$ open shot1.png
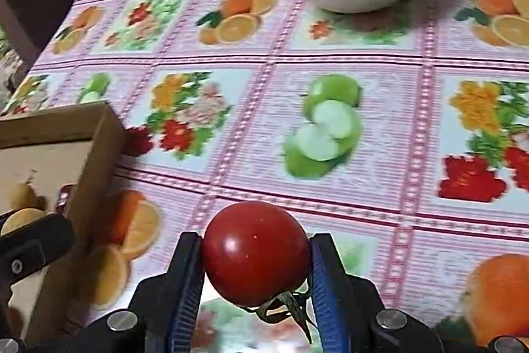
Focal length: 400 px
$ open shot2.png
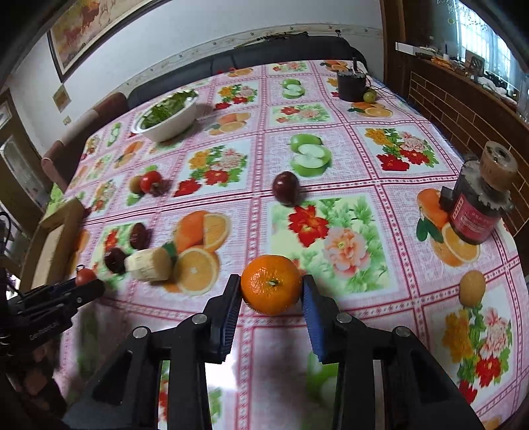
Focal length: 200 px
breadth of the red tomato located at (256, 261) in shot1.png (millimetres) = 31
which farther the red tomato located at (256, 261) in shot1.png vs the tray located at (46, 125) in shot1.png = tray
